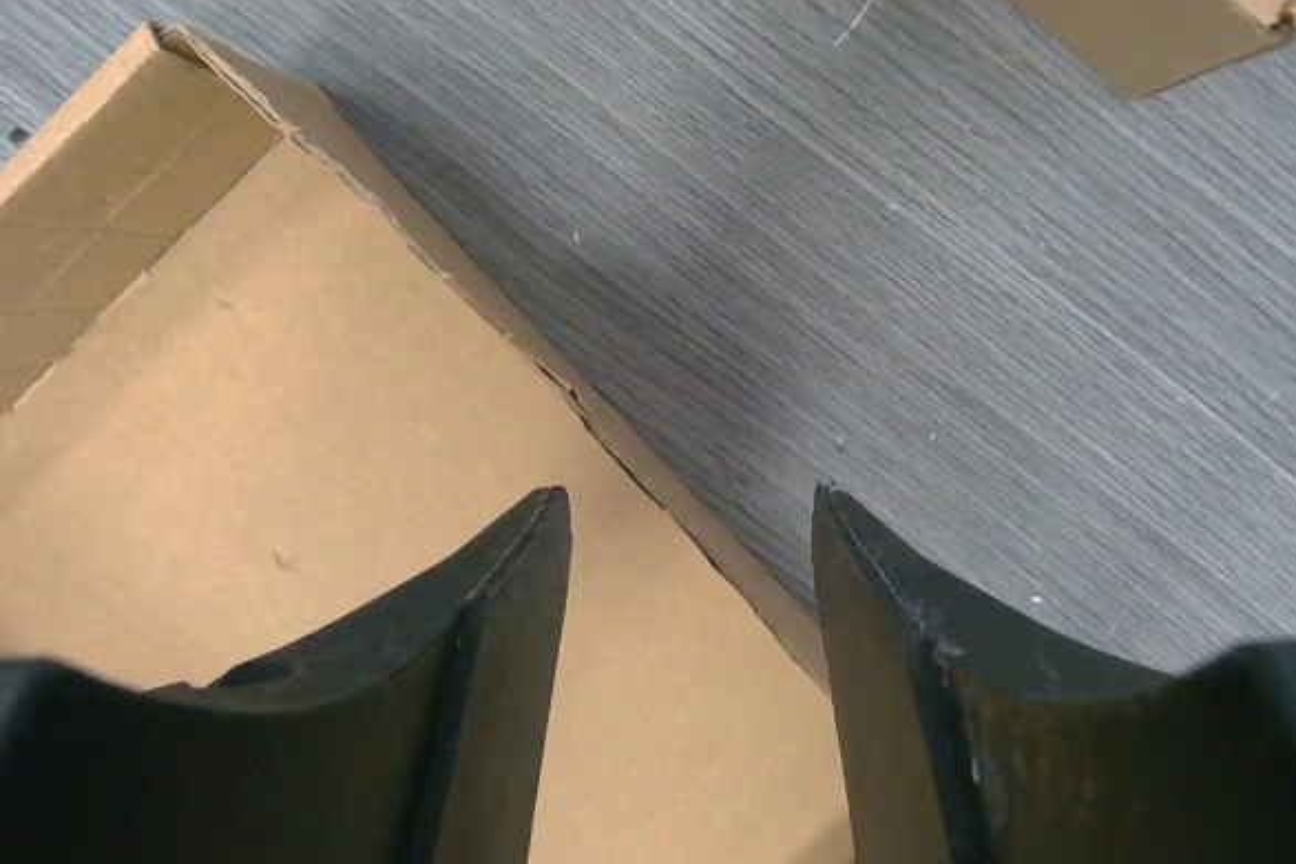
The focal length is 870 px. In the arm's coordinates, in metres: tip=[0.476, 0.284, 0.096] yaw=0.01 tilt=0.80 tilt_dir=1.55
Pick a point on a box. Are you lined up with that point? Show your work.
Box: at (273, 398)
Where the gripper would land if lowered vertically: (680, 442)
Gap right in the image ≈ -0.105 m
Gap up in the image ≈ 0.012 m
Image right, in the arm's axes = (cos(yaw), sin(yaw)) = (cos(0.01), sin(0.01)) = (1.000, 0.010)
Image up, in the arm's axes = (-sin(yaw), cos(yaw)) = (-0.010, 1.000)
Move = gap right × image right + gap up × image up = -0.105 × (1.000, 0.010) + 0.012 × (-0.010, 1.000) = (-0.105, 0.011) m
Goal = tip + move = (0.476, 0.284) + (-0.105, 0.011) = (0.371, 0.295) m
Length of the move = √((-0.105)² + 0.011²) = 0.106 m
Lined up (within 0.02 m)? 0.106 ≥ 0.02, so no
